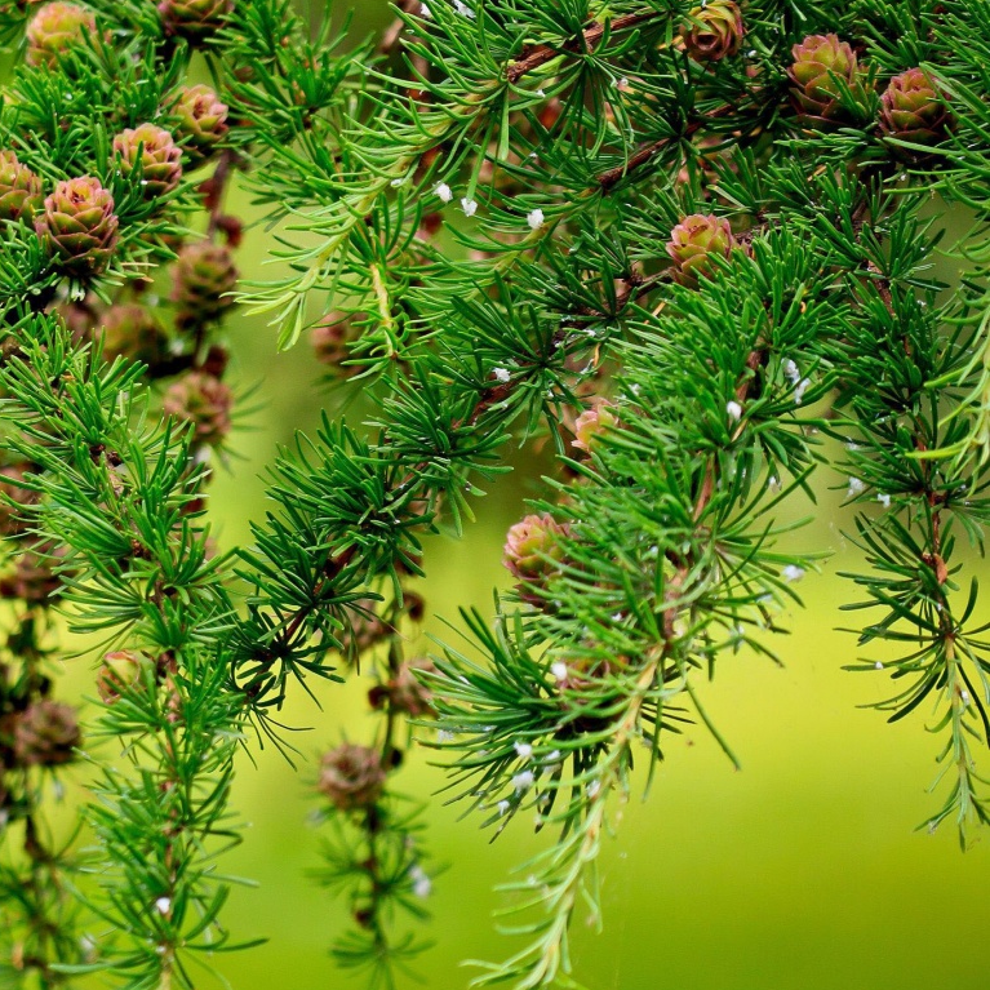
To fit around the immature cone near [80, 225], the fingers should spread 0.02 m.
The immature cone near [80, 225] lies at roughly 0.45 m from the camera.
